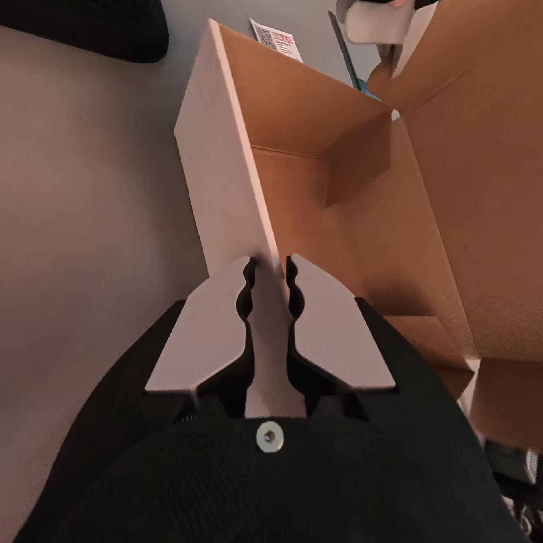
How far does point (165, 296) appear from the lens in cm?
19.3

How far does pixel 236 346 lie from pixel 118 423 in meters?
0.03

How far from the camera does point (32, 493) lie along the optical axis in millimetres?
133

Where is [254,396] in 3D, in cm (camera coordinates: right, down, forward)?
(-1.3, 9.7, 18.2)

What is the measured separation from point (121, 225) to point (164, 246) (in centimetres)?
3.5

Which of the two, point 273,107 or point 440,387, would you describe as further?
point 273,107

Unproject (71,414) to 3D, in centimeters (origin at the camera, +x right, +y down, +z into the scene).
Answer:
(-12.5, 8.9, 14.8)

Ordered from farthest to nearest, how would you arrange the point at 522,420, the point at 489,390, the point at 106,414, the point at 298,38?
the point at 298,38
the point at 489,390
the point at 522,420
the point at 106,414

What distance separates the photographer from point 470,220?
9.26 inches

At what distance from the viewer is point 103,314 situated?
168mm

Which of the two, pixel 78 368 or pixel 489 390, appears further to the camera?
pixel 489 390

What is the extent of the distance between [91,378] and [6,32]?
0.834ft

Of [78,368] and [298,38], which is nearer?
[78,368]

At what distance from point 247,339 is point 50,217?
7.01 inches

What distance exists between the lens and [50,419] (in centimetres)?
14.3

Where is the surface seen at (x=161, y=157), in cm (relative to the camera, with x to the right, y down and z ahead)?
(-10.1, -10.5, 21.7)

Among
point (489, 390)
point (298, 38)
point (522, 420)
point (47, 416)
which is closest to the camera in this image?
point (47, 416)

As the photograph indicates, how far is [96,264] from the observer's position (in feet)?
0.56

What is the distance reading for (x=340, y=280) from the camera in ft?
1.02

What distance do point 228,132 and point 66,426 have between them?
0.21 metres

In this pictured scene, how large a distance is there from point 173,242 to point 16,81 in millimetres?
150

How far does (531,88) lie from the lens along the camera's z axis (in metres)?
0.18

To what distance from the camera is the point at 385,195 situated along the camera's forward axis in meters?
0.30
